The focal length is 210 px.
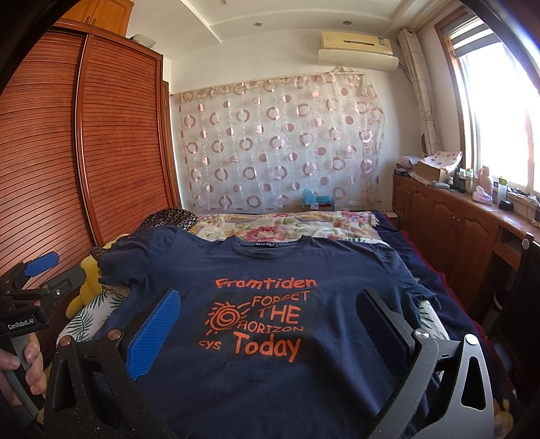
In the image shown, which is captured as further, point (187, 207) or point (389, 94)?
point (187, 207)

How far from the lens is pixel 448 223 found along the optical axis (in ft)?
3.541

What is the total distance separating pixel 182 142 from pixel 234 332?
2353 mm

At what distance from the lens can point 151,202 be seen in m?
1.150

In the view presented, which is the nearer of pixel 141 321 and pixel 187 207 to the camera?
pixel 141 321

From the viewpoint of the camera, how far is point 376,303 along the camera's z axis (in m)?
0.088

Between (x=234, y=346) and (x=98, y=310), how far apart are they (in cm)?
30.9

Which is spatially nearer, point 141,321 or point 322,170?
point 141,321

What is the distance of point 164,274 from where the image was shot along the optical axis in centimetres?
39.6

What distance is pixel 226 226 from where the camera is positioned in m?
1.387

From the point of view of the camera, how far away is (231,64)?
172.8 centimetres

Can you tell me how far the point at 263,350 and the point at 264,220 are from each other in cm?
124.2

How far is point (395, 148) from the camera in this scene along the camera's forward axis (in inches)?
71.72

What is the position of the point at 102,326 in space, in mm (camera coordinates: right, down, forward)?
(-295, 169, 255)

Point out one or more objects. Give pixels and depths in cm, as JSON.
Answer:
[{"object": "navy T-shirt", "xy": [270, 382], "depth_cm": 18.7}]

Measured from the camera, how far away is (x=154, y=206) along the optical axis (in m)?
1.180

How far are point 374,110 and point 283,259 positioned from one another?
2.101 meters

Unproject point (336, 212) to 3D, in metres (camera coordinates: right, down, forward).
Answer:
(0.496, -0.137, 1.470)
